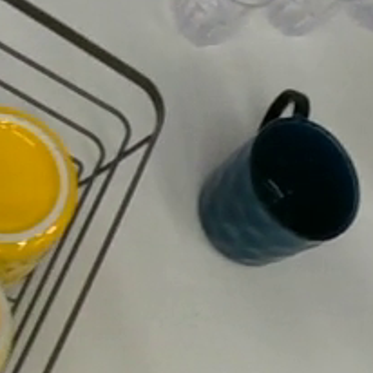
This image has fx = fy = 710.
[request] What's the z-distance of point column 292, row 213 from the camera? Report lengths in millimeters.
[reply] 548 mm
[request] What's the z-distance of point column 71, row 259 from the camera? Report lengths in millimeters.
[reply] 474 mm
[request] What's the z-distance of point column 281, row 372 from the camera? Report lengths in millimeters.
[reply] 517 mm
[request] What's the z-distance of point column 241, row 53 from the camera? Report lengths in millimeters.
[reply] 608 mm
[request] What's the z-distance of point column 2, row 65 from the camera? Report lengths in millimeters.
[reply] 507 mm
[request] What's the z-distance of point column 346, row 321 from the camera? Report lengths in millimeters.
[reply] 558 mm
